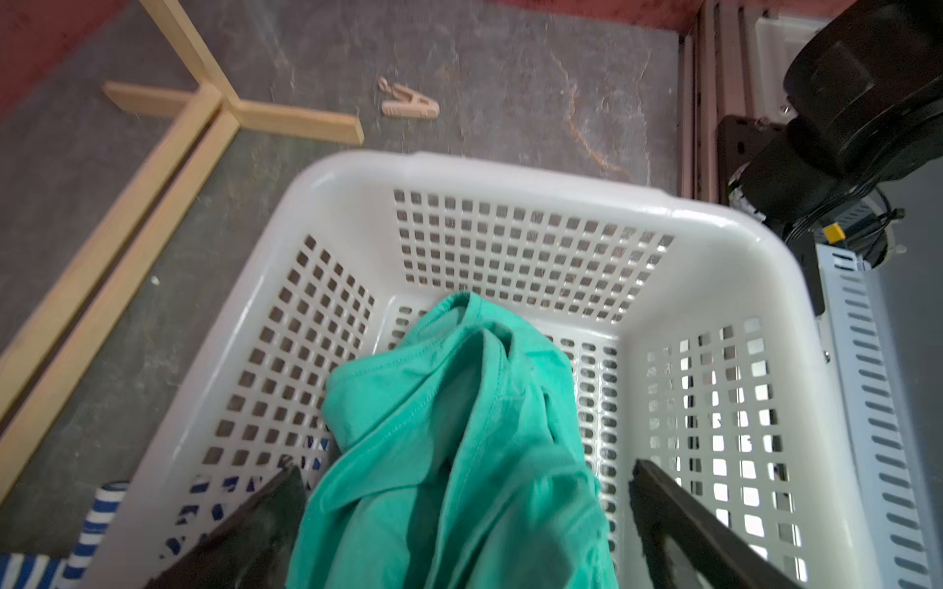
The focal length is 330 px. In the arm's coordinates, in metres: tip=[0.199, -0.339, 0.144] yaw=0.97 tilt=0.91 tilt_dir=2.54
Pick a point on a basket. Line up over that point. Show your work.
Basket: pixel (663, 289)
Spot straight below the gripper: (468, 472)
Error right in the image: about 0.123 m
Error up in the image: about 0.095 m
Image right, in the arm's axes = (cos(yaw), sin(yaw)) = (cos(0.97), sin(0.97)) = (0.565, 0.825)
Image up, in the arm's axes = (-sin(yaw), cos(yaw)) = (-0.825, 0.565)
Move = error right * image right + error up * image up = 0.123 * (0.565, 0.825) + 0.095 * (-0.825, 0.565) = (-0.009, 0.155) m
New position = tip + move = (0.199, -0.339) + (-0.009, 0.155) = (0.190, -0.184) m
Distance to move = sqrt((-0.009)^2 + 0.155^2) = 0.155 m
Lined up to begin with (within 0.02 m)? 0.155 >= 0.02, so no
